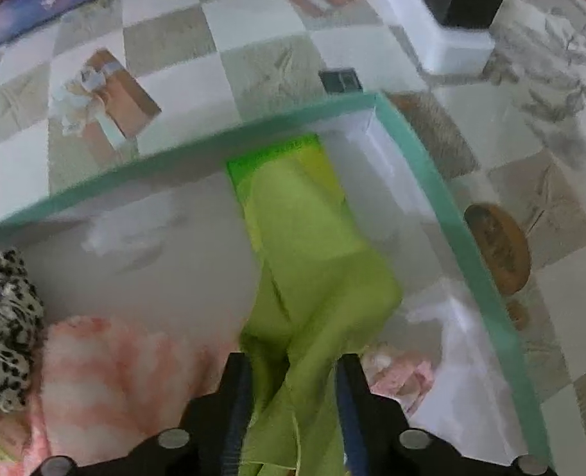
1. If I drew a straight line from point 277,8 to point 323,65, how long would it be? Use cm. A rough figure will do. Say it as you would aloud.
Seven centimetres
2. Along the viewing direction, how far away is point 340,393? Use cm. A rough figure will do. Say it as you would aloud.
Ten centimetres
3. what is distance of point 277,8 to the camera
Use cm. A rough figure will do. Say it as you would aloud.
Twenty-six centimetres
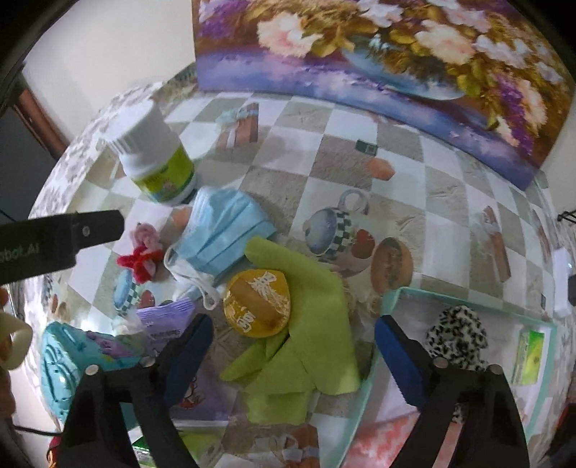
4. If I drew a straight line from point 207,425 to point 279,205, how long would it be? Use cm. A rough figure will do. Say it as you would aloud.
Twenty-one centimetres
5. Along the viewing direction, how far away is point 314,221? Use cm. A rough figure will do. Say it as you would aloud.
Nineteen centimetres
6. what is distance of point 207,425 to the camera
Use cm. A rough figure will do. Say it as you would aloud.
Fourteen centimetres
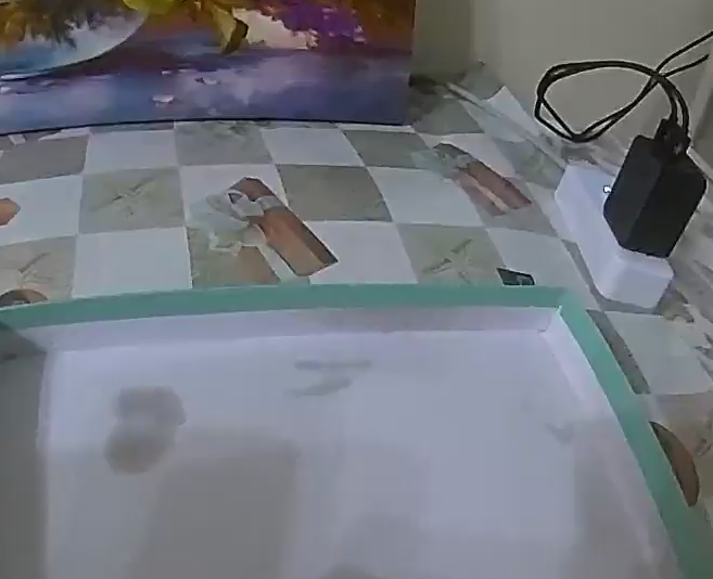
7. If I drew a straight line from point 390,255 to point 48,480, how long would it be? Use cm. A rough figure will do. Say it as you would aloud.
Twenty-three centimetres
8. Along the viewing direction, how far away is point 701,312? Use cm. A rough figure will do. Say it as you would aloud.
Forty-four centimetres
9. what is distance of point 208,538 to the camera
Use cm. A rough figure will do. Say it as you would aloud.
Twenty-four centimetres
